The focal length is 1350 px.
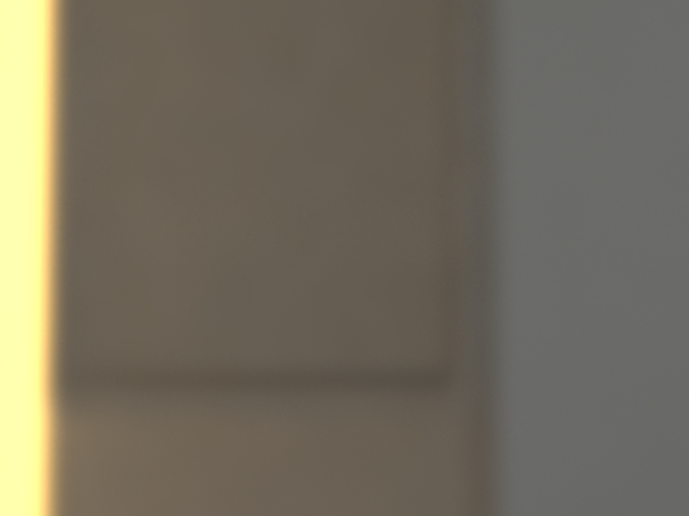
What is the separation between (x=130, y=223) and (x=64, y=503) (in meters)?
0.05

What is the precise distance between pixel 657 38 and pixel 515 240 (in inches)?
1.8

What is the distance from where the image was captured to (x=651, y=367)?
25 centimetres

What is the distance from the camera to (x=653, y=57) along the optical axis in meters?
0.24

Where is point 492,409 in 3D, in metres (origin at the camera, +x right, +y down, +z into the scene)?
(0.03, 0.03, 0.25)

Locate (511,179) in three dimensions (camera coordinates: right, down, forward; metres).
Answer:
(0.03, -0.01, 0.25)

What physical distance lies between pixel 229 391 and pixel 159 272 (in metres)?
0.02

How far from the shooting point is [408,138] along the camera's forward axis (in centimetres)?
24

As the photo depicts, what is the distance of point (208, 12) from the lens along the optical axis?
243mm

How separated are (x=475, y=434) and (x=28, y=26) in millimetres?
109

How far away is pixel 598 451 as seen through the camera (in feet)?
0.82

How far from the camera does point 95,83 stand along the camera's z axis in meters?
0.24

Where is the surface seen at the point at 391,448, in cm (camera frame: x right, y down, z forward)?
(1, 3, 25)

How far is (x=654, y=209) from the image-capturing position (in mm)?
246

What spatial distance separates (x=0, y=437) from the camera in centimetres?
25

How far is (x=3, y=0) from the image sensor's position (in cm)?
24

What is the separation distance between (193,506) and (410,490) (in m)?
0.04

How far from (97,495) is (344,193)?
0.07 meters
